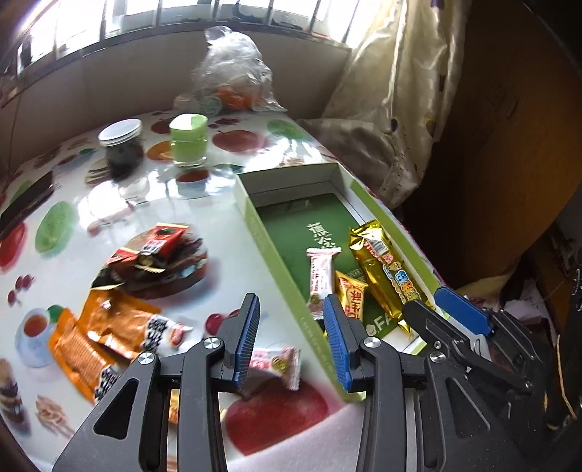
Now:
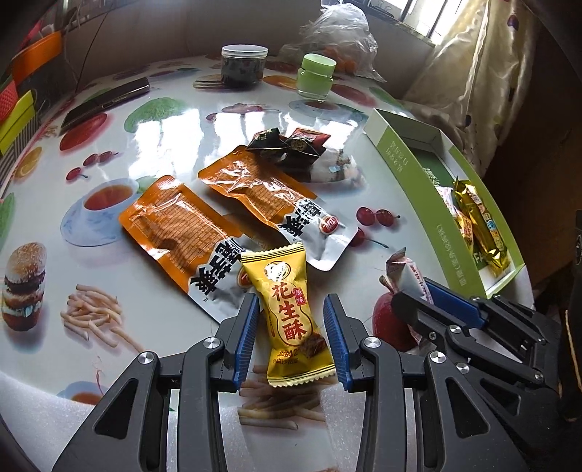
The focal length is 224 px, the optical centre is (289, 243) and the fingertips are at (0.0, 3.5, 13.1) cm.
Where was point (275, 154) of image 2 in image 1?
[124, 281]
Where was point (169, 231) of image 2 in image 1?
[74, 360]
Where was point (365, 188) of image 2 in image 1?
[220, 286]
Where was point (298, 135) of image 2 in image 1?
[149, 244]
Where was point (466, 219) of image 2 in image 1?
[356, 286]
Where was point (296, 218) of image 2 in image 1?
[149, 343]
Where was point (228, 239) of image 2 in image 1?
[107, 368]
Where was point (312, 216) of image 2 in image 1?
[161, 334]
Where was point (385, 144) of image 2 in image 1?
[248, 218]
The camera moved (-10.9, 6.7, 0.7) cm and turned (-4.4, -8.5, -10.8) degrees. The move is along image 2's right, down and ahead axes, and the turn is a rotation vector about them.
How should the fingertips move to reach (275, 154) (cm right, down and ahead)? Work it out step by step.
Match in image 1: (124, 281)
Lens distortion: too large to triangulate
Depth ≈ 18.1 cm
Right of the camera ≈ -1.1 cm
Down from the camera ≈ -7.7 cm
Offset = (right, down, depth) - fingertips = (-1.1, -7.7, 18.1) - (0.0, 3.5, 13.1) = (-1.1, -11.2, 5.0) cm
Between the fingers? no
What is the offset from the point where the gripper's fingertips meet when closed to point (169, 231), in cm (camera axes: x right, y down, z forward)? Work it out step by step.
Match in image 1: (74, 360)
Lens distortion: too large to triangulate
Depth ≈ 13.1 cm
Right of the camera ≈ -7.8 cm
Down from the camera ≈ -0.8 cm
Offset = (right, down, depth) - fingertips = (-7.8, -0.8, 13.1) - (0.0, 3.5, 13.1) = (-7.8, -4.3, 0.0) cm
Between the fingers? no
